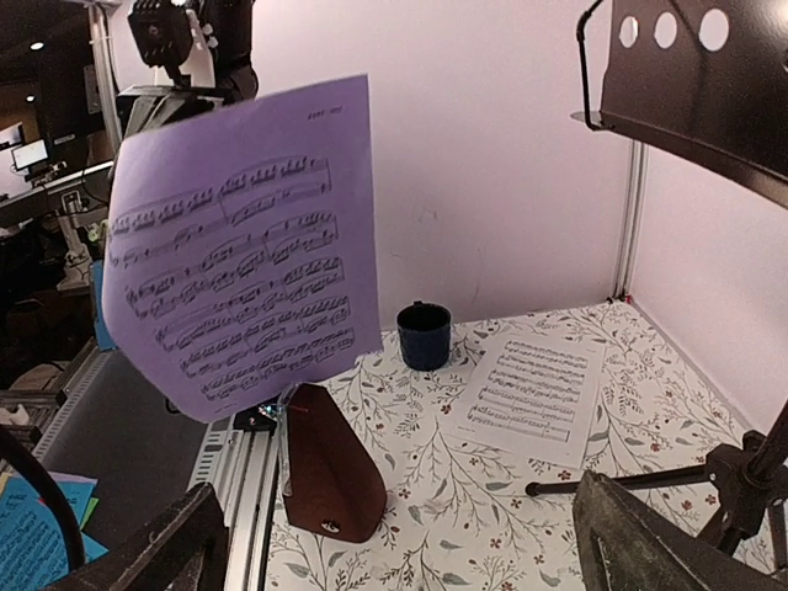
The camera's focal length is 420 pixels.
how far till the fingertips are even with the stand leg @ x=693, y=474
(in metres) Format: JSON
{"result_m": 0.077}
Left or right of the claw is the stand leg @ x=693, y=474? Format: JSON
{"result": "right"}
